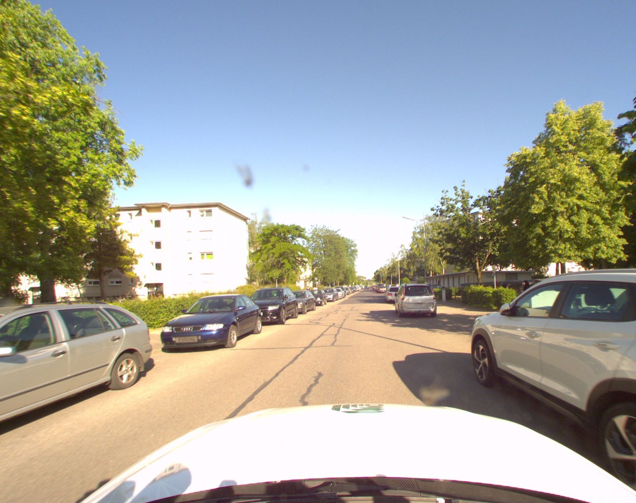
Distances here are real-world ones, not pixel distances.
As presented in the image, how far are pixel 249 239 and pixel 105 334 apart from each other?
190 feet

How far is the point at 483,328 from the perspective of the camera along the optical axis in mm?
4383

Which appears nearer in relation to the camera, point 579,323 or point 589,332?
point 589,332

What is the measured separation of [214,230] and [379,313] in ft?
98.6

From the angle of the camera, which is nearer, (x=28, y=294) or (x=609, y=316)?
(x=609, y=316)

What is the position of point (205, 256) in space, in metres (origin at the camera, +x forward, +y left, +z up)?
(41.73, 13.76, -0.80)

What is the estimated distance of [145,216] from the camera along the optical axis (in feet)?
140

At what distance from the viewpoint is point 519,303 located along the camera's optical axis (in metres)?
3.73

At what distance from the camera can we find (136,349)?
5.75 m

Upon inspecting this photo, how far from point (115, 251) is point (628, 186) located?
4215 centimetres

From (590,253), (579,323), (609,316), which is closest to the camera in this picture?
(609,316)

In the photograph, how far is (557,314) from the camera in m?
2.93

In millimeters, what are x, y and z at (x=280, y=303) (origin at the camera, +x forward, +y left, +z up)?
(13716, 1532, -2212)

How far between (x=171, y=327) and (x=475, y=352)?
6.87 meters

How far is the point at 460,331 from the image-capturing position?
9.50 metres

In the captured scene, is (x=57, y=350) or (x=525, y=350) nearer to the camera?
(x=525, y=350)

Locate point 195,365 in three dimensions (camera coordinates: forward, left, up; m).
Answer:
(6.70, 2.48, -2.33)

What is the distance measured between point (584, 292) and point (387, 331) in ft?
24.9

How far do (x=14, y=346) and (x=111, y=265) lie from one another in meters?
36.6

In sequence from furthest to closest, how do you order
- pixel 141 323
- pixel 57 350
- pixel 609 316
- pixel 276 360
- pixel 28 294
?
pixel 28 294
pixel 276 360
pixel 141 323
pixel 57 350
pixel 609 316

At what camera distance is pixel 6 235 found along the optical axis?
10.2m

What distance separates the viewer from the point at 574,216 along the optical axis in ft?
48.6

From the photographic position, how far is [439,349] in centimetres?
692
